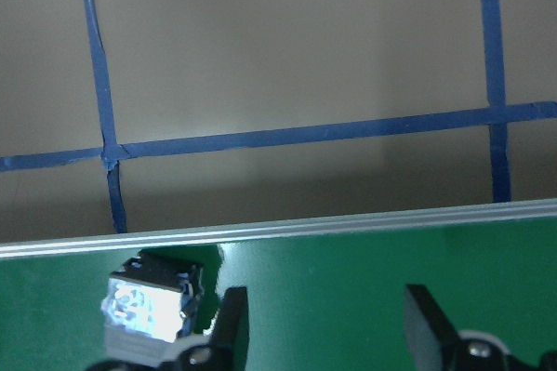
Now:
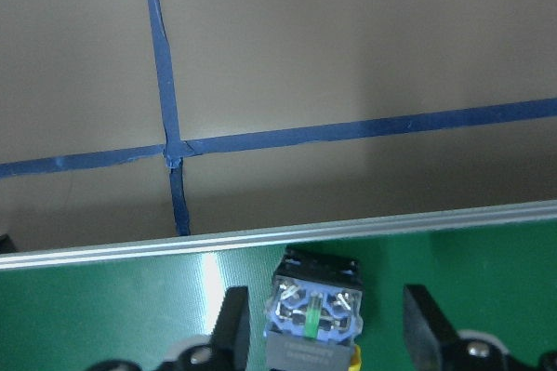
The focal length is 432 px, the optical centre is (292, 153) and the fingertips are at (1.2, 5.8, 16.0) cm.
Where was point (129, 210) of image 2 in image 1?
[71, 208]
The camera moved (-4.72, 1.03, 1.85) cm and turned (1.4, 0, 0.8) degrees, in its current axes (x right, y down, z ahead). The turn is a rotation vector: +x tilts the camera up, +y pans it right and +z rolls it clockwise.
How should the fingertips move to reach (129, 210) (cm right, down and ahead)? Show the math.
In image 1: (71, 208)
Lens distortion: small
Without the rotation = (71, 208) rotated by (-1.4, 0, -0.8) degrees = (71, 222)
Shift in x = 71 - 129 = -58 px
Pixels from centre = 71 - 292 = -221 px
Depth = (focal length · move right - pixels from centre · move ahead) / shift = (432 · (-4.72) - (-221) · 1.85) / (-58) = (-2039.04 - (-408.85)) / (-58) = -1630.19 / (-58) = 28.1 cm
Right of the camera = (x - centre x) · depth / focal length = (129 - 292) · 28.1 / 432 = -10.6 cm
Down from the camera = (y - centre y) · depth / focal length = (210 - 153) · 28.1 / 432 = 3.7 cm
From the fingertips = (right, down, depth) - fingertips = (-10.6, 3.7, 28.1) - (1.2, 5.8, 16.0) = (-11.8, -2.1, 12.1) cm
Between the fingers? no
